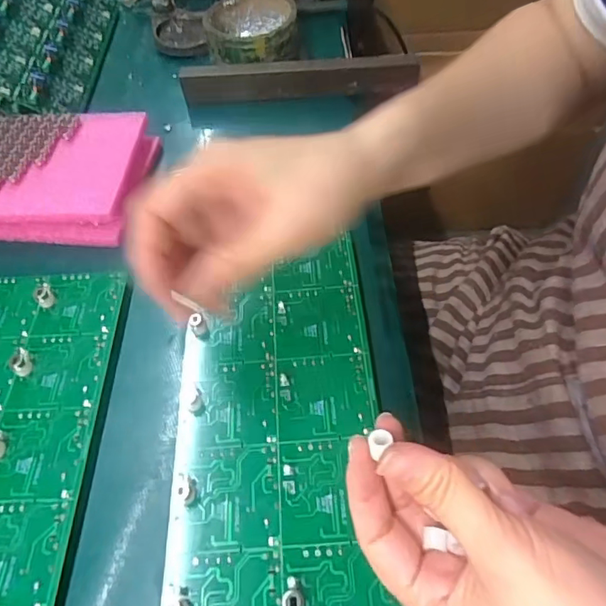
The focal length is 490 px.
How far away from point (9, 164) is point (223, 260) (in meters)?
0.243

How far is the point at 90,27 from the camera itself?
47.5 centimetres

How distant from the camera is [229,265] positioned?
22.0cm

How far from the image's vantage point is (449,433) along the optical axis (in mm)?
378

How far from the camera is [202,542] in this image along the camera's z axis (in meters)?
0.248

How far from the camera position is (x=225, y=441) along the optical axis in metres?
0.271

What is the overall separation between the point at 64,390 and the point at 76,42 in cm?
36.8

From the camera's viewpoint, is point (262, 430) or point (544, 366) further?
point (544, 366)

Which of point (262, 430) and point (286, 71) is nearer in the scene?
point (262, 430)

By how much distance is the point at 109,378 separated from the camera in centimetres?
29.4

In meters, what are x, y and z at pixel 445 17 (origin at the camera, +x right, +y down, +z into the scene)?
(0.335, -0.671, 1.060)

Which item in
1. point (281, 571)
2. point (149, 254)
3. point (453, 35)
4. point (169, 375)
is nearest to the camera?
point (149, 254)

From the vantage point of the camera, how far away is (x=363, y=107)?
440 millimetres

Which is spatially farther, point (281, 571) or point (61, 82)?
point (61, 82)

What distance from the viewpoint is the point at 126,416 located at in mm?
286

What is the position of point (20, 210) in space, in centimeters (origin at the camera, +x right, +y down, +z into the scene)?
(-20.0, -6.6, 33.2)

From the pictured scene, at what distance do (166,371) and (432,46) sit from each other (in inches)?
44.20

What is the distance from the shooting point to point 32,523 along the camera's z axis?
25.4 cm

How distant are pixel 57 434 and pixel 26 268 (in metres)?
0.144

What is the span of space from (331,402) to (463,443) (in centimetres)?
13.3

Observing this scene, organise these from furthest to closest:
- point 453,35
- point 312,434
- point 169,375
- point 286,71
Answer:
point 453,35 > point 286,71 > point 169,375 > point 312,434

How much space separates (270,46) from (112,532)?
39.6 cm

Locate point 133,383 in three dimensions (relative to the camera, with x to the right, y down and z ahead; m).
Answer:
(-0.101, 0.046, 0.296)
